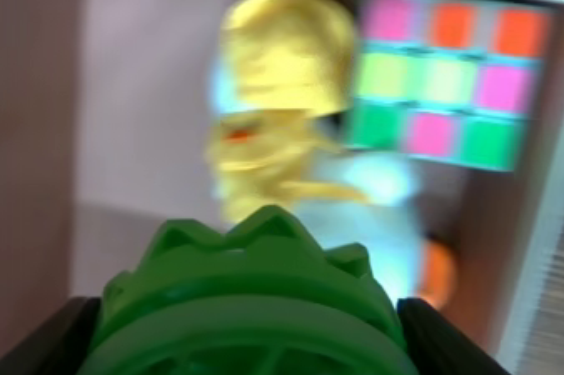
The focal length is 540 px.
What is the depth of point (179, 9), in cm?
24.9
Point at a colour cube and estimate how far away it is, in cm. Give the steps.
Pixel: (453, 47)
Endpoints: (357, 68), (535, 90)
Size in pixels = sqrt((535 - 357)^2 + (90 - 68)^2) = 179 px
Actual size: about 5.8 cm
Depth = focal length * actual size / size in pixels = 540 * 5.8 / 179 = 17.5 cm
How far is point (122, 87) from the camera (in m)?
0.263
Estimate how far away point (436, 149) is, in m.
0.187
